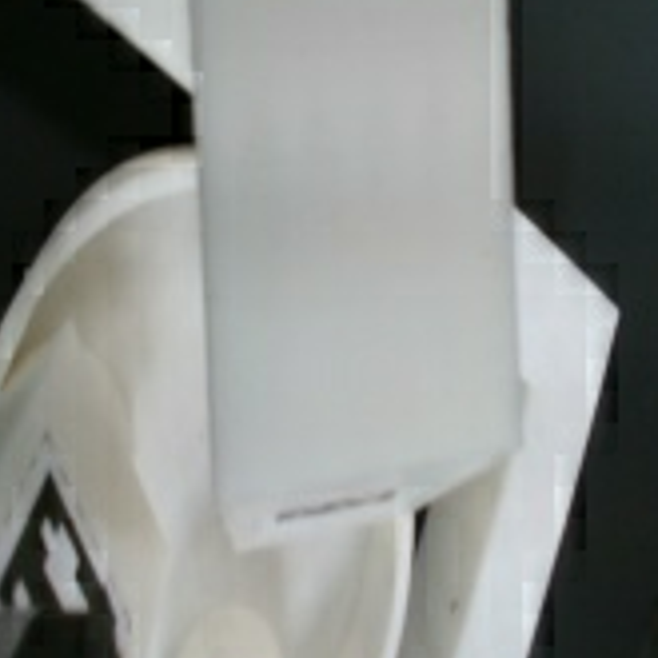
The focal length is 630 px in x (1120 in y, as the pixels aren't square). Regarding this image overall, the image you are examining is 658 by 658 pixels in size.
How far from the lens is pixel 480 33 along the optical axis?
2.67 inches

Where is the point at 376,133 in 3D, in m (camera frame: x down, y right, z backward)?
(-0.012, 0.005, -0.067)

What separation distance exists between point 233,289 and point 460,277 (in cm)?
2.4

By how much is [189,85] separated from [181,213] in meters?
0.024

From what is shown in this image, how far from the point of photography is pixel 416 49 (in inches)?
2.65

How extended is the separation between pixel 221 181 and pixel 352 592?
0.120m

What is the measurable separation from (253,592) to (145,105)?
75 millimetres

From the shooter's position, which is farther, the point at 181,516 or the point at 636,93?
the point at 636,93

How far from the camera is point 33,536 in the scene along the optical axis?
3.78 inches

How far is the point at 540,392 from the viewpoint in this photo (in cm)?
16.0

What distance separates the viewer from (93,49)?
15.0cm

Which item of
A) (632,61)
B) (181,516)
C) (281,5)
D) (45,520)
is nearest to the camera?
(281,5)

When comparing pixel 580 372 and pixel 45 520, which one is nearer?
pixel 45 520

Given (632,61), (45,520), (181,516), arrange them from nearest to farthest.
(45,520), (181,516), (632,61)

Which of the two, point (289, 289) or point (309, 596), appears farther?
point (309, 596)

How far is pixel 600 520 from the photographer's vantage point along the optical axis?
20.7cm

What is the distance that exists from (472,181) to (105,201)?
0.082 metres

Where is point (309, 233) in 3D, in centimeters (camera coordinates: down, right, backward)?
(-0.6, -0.2, -6.7)

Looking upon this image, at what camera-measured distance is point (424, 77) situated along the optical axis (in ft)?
0.221

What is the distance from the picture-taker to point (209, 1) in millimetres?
65

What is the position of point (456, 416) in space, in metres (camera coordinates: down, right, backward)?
(0.005, 0.014, -0.068)

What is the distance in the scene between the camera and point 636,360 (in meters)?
0.204

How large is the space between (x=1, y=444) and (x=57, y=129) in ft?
0.219
